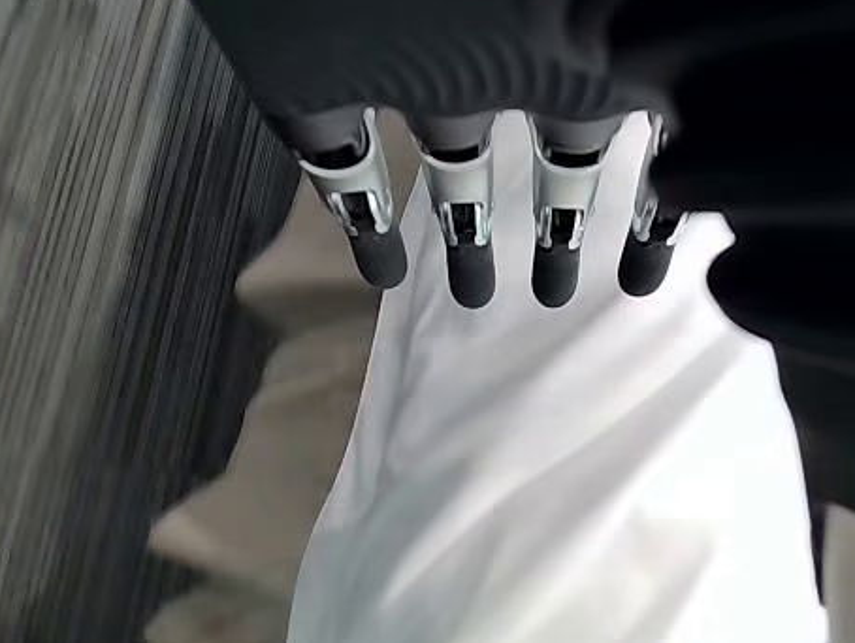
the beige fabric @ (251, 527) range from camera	43.8 cm
